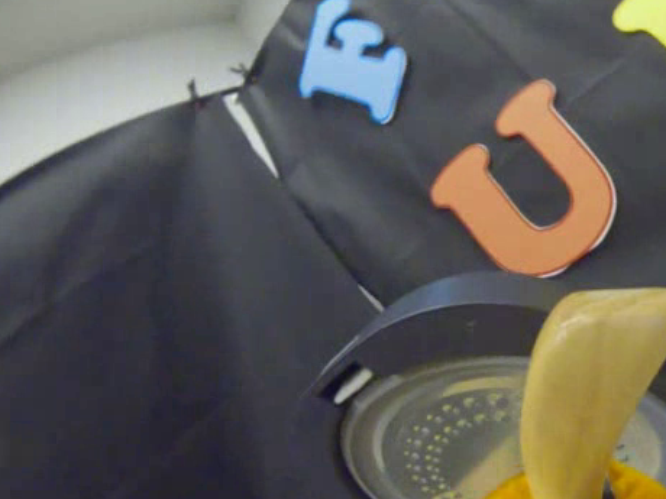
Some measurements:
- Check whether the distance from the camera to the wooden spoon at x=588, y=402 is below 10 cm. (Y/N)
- Y
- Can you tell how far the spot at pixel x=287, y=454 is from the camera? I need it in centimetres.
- 89.6 cm
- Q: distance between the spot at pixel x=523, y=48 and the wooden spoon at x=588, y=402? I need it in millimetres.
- 743 mm
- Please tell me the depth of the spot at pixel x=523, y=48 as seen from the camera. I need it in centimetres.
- 65.2 cm
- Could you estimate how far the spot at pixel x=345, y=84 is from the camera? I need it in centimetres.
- 96.4 cm
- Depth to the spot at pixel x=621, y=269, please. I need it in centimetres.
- 58.4 cm
